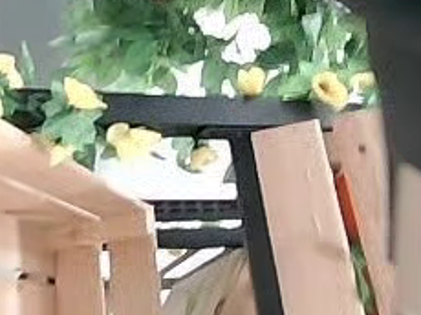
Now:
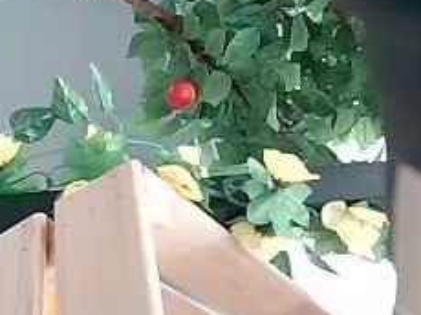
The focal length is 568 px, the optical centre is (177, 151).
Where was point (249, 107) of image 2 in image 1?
out of view
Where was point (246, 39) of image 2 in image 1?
out of view
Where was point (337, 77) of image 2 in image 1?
out of view
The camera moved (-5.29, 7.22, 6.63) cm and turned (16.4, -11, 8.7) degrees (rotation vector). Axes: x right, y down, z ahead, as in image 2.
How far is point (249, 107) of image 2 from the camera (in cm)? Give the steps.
In image 1: out of view, so can't triangulate
Depth: about 106.4 cm
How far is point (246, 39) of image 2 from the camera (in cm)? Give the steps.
In image 1: out of view, so can't triangulate
Depth: about 101.9 cm
